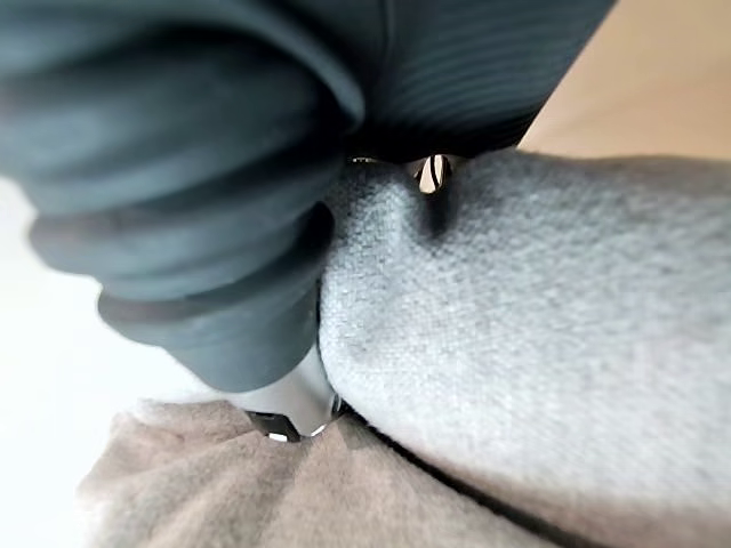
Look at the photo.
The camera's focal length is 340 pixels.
> Guess how far the cloth seen at (x=537, y=330) is from the lens.
A) 0.126 metres
B) 0.061 metres
C) 0.258 metres
B
> I want to know how far the surface at (x=283, y=226) is from the camera.
A) 0.114 metres
B) 0.224 metres
C) 0.030 metres
D) 0.059 metres
D
> In this picture, how far from the camera is the surface at (x=337, y=291)?
A) 0.047 metres
B) 0.074 metres
B
> How far is the cloth seen at (x=537, y=330) away from the surface at (x=578, y=459)?
A) 0.037 metres
B) 0.023 metres
B
